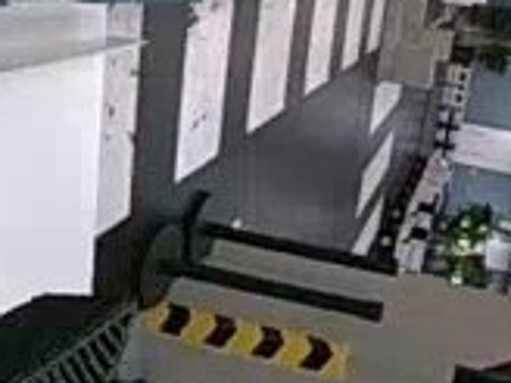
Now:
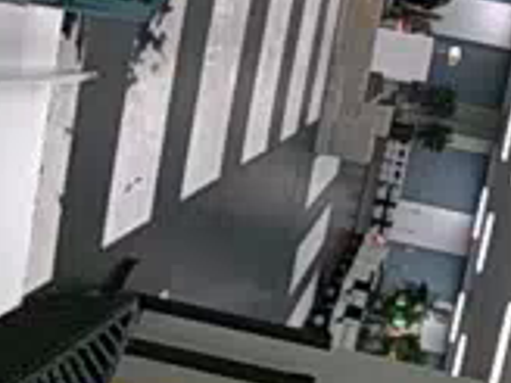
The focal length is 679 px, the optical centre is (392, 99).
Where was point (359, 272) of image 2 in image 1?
[424, 194]
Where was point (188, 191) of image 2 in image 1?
[253, 125]
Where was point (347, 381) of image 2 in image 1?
[414, 306]
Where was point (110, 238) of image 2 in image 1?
[182, 173]
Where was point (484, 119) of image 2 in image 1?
out of view
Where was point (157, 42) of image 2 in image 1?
out of view
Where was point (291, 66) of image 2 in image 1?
out of view
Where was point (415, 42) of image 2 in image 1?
out of view
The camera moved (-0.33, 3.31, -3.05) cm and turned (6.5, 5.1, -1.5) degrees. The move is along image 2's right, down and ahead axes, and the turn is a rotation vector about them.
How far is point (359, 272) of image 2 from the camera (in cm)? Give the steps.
Same point in image 1: (424, 194)
Lens distortion: small
With the camera's turn undone = (424, 194) rotated by (-6.5, -5.1, 1.5) degrees = (360, 274)
Disparity in y = 274 - 272 = 2 px, too small to triangulate
Depth ≈ 1116.3 cm
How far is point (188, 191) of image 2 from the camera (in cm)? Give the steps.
Same point in image 1: (253, 125)
Lens distortion: small
With the camera's turn undone = (253, 125) rotated by (-6.5, -5.1, 1.5) degrees = (185, 200)
Disparity in y = 200 - 191 = 9 px, too small to triangulate
Depth ≈ 332.3 cm
